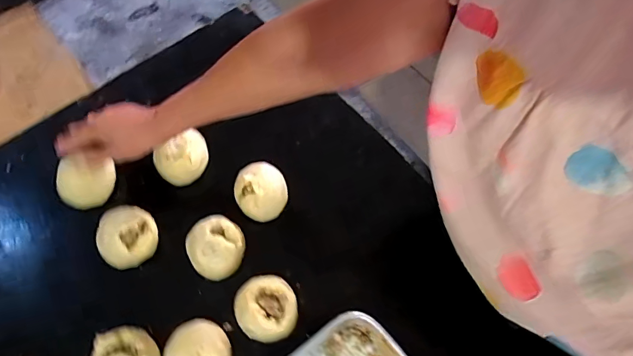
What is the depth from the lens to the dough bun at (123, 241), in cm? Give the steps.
Edge pixels: (126, 205), (126, 269)
Actual size parallel to the image plane ≈ 8.5 cm
Apparent size = 269 - 205 = 64 px
Focal length ≈ 420 px
Distance from the camera = focal length · actual size / apparent size = 420 · 8.5 / 64 = 55.8 cm
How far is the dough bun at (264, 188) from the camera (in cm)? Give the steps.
Edge pixels: (260, 161), (260, 223)
Actual size parallel to the image plane ≈ 8.4 cm
Apparent size = 223 - 161 = 62 px
Distance from the camera = focal length · actual size / apparent size = 420 · 8.4 / 62 = 56.9 cm
